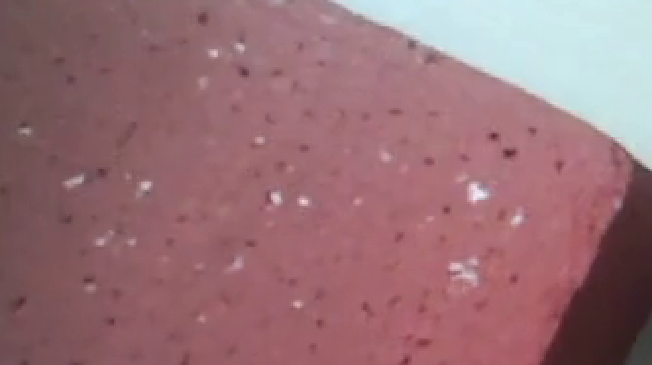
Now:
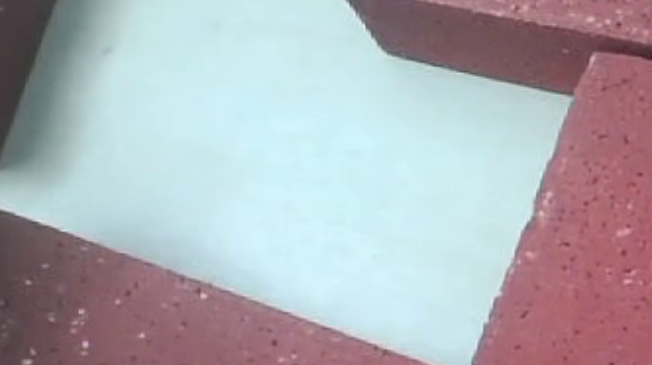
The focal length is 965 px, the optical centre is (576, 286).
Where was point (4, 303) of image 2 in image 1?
out of view
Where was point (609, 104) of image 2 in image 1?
out of view
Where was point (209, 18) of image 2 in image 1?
out of view
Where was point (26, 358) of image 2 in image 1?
out of view
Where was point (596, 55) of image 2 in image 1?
out of view
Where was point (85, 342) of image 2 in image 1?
out of view
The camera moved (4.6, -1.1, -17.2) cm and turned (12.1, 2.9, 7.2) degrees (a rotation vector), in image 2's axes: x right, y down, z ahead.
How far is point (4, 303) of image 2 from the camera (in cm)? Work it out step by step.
Same point in image 1: out of view, so can't triangulate
Depth ≈ 34.3 cm
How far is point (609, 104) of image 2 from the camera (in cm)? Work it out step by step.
Same point in image 1: out of view, so can't triangulate
Depth ≈ 32.2 cm
